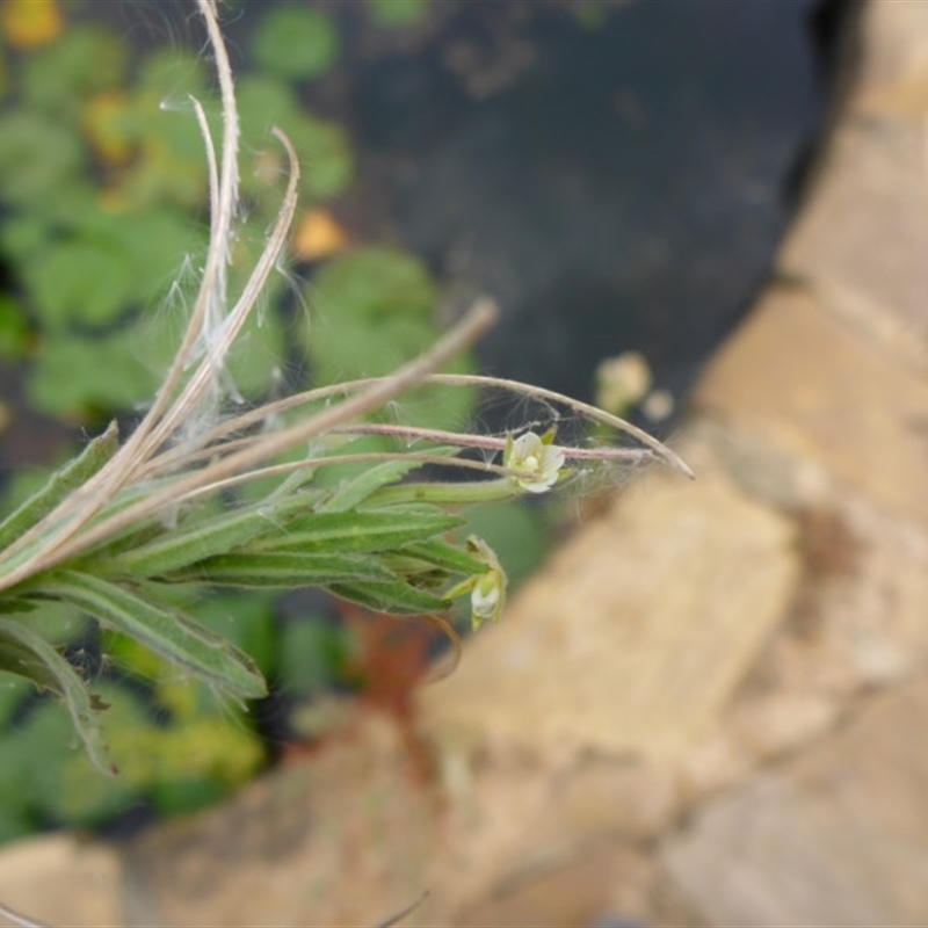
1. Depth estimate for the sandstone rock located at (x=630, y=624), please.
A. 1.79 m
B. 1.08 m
A
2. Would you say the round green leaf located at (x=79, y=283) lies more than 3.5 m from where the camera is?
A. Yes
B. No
B
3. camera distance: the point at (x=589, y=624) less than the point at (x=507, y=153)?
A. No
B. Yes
B
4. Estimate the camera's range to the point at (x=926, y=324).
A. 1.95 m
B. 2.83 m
A
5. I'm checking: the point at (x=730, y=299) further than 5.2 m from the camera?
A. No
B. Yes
A
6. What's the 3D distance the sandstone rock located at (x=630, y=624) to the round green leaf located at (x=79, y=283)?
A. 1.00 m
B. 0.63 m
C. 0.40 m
B
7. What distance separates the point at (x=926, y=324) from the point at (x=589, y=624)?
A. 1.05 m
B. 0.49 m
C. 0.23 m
B
